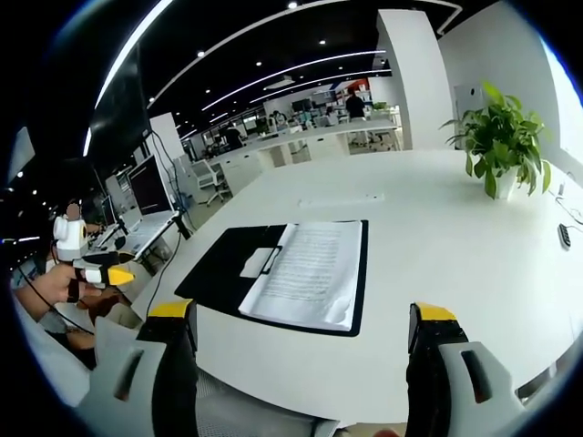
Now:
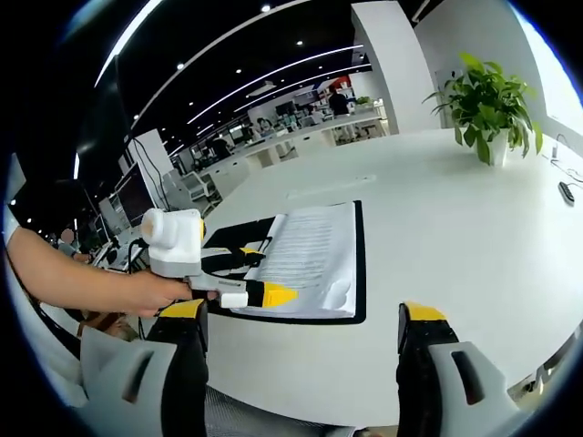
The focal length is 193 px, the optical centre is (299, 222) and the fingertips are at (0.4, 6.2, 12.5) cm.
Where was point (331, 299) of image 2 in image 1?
[332, 314]
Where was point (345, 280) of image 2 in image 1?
[346, 299]
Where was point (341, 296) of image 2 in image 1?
[341, 313]
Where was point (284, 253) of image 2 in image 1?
[293, 265]
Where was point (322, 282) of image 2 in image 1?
[326, 298]
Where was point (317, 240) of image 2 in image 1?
[324, 256]
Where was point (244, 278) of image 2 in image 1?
[254, 283]
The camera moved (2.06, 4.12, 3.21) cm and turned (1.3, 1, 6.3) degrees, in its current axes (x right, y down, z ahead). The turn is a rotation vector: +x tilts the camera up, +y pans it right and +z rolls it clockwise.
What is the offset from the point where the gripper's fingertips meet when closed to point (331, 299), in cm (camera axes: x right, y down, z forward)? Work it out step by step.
In image 1: (332, 314)
Lens distortion: too large to triangulate
Depth by eye ≈ 24.8 cm
Right of the camera ≈ 4.4 cm
Down from the camera ≈ 10.5 cm
From the fingertips = (right, down, depth) - fingertips = (4.4, 10.5, 24.8) - (0.4, 6.2, 12.5) = (4.0, 4.3, 12.3) cm
Would closing now pinch that exact spot? no
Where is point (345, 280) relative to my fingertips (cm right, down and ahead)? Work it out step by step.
In image 1: (346, 299)
Lens distortion: too large to triangulate
Depth by eye ≈ 26.8 cm
Right of the camera ≈ 6.8 cm
Down from the camera ≈ 8.5 cm
From the fingertips = (right, down, depth) - fingertips = (6.8, 8.5, 26.8) - (0.4, 6.2, 12.5) = (6.4, 2.3, 14.3) cm
Would closing now pinch that exact spot? no
